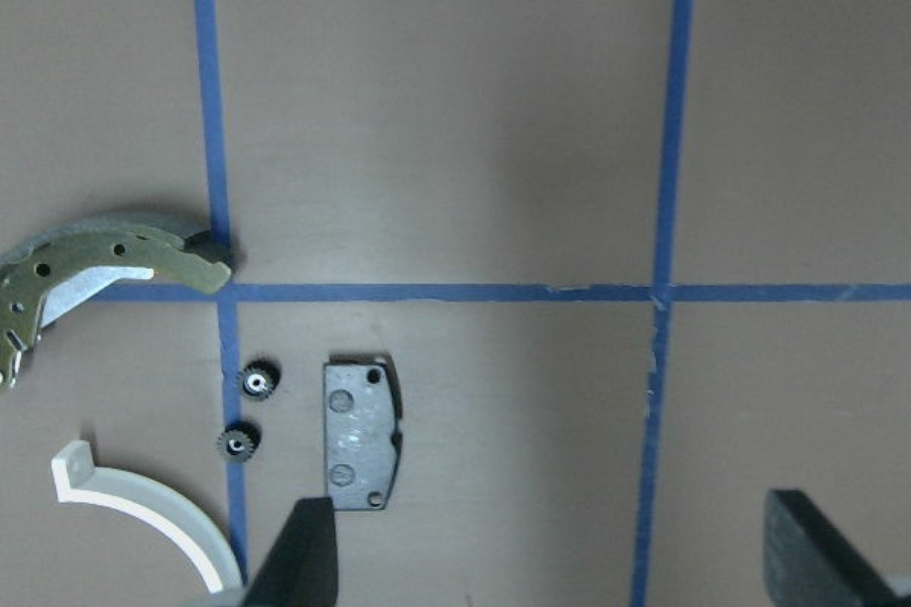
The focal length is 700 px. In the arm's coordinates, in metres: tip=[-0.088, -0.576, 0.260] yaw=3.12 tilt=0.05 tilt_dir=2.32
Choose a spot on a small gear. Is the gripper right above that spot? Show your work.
Small gear: at (237, 443)
Where the gripper would land: (500, 296)
Gap right in the image ≈ -0.154 m
Gap up in the image ≈ -0.083 m
Image right, in the arm's axes = (cos(yaw), sin(yaw)) = (cos(3.12), sin(3.12)) = (-1.000, 0.022)
Image up, in the arm's axes = (-sin(yaw), cos(yaw)) = (-0.022, -1.000)
Move = gap right · image right + gap up · image up = -0.154 · (-1.000, 0.022) + (-0.083) · (-0.022, -1.000) = (0.156, 0.080) m
Goal = tip + move = (-0.088, -0.576) + (0.156, 0.080) = (0.068, -0.496) m
Length of the move = √(0.156² + 0.080²) = 0.175 m
Lined up (within 0.02 m)? 0.175 ≥ 0.02, so no
